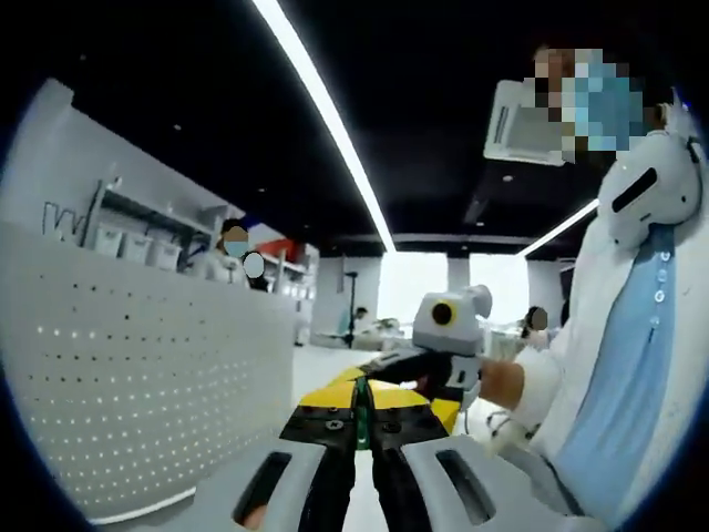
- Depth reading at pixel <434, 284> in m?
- approx. 5.20 metres
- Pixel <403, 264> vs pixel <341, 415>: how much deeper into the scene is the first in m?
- approx. 5.44 metres
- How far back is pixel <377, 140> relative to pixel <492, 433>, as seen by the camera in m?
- approx. 0.78 metres
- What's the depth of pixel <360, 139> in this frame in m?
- approx. 2.22 metres
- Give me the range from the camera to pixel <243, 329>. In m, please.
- approx. 0.39 metres
